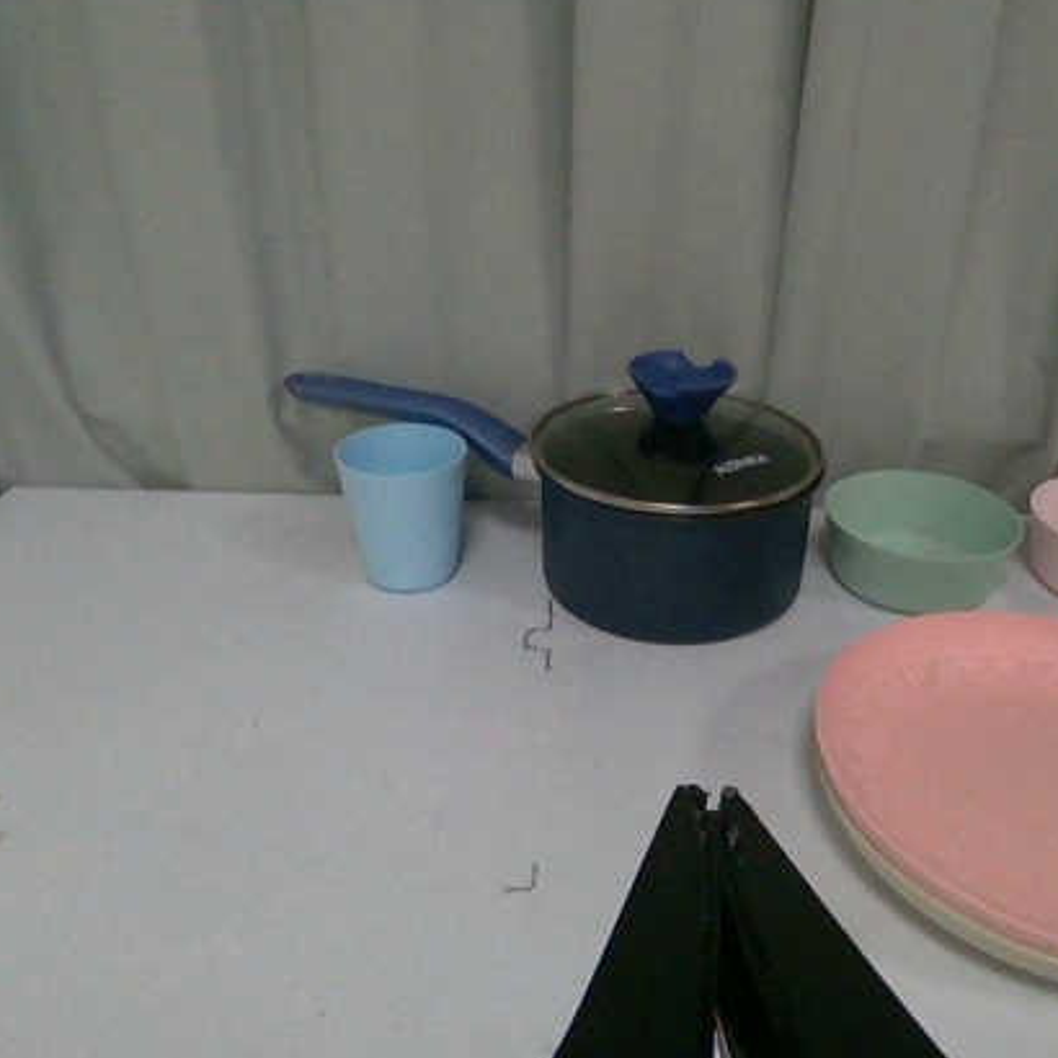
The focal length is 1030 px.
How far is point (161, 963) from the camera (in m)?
0.391
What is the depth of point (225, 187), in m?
0.586
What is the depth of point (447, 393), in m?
0.666
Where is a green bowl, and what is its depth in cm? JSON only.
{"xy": [917, 522], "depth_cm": 68.8}
